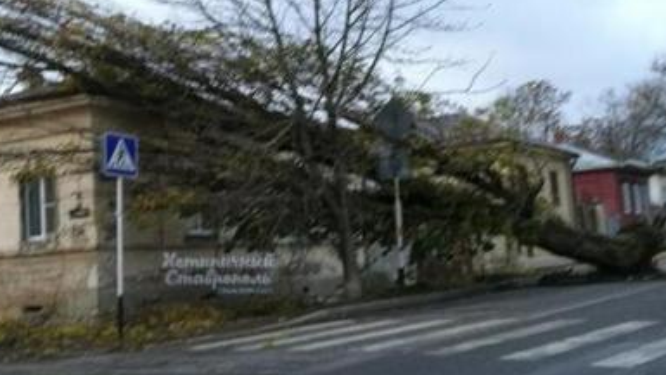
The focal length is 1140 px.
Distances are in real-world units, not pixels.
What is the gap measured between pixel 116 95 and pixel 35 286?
13.6 ft

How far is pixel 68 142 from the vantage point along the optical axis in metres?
20.5

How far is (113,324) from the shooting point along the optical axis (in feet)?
61.8

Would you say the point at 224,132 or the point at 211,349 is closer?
the point at 211,349

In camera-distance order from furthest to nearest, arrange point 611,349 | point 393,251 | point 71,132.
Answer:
point 393,251, point 71,132, point 611,349

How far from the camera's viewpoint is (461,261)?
84.5 feet

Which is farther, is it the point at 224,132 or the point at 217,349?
the point at 224,132

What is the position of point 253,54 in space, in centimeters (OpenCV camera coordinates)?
(-143, -240, 2042)

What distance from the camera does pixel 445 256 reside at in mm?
24950

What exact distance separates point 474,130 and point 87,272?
868cm

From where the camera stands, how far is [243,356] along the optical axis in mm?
13361

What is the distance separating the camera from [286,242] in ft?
72.4

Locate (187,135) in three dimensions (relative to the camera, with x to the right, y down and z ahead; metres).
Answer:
(-2.66, -0.95, 20.71)

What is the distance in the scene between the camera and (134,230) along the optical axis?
2116 cm

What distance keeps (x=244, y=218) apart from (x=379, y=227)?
3.85 metres

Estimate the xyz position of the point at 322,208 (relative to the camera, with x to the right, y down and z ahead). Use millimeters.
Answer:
(-203, 391, 21609)

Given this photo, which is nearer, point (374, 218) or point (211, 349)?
point (211, 349)

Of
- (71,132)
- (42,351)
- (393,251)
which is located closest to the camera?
(42,351)

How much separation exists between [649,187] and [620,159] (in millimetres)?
5271

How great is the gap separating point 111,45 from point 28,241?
4817 millimetres

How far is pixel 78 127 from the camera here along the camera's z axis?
67.6 feet

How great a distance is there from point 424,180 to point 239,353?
435 inches

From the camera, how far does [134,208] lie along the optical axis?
19.9m
